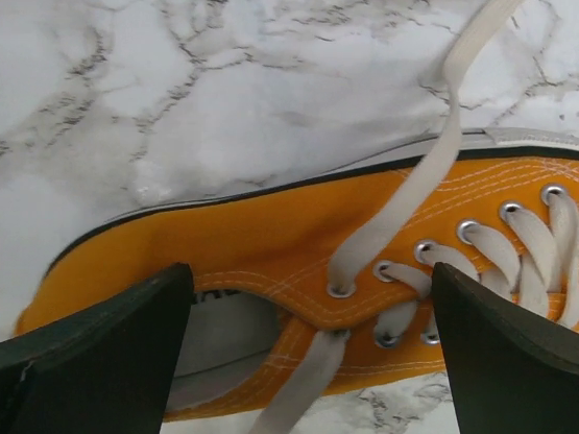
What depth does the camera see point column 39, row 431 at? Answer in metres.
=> Point column 39, row 431 sits about 0.07 metres away.
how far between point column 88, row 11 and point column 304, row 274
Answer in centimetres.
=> About 13 centimetres.
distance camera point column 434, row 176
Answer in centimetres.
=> It's about 14 centimetres away.
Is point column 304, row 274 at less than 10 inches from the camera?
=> yes
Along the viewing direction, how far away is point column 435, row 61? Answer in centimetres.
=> 19 centimetres.
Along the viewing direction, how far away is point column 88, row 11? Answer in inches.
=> About 7 inches from the camera.
